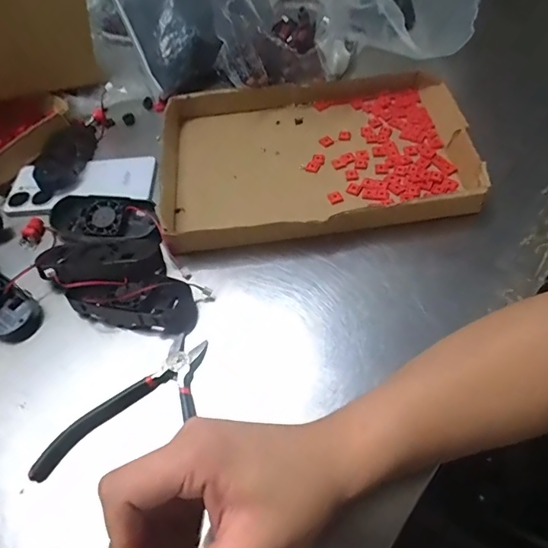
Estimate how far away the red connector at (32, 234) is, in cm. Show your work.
Opposite edges: (39, 217), (27, 246)
Actual span ≈ 3.2 cm
Span in the image = sqrt((39 - 27)^2 + (246 - 217)^2) = 31 px
Focal length ≈ 430 px
Depth = focal length * actual span / span in the image = 430 * 3.2 / 31 = 44.4 cm
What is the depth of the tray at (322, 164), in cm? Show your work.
Opposite edges: (158, 208), (485, 163)
Actual span ≈ 35.6 cm
Span in the image = sqrt((485 - 158)^2 + (208 - 163)^2) = 330 px
Depth = focal length * actual span / span in the image = 430 * 35.6 / 330 = 46.4 cm
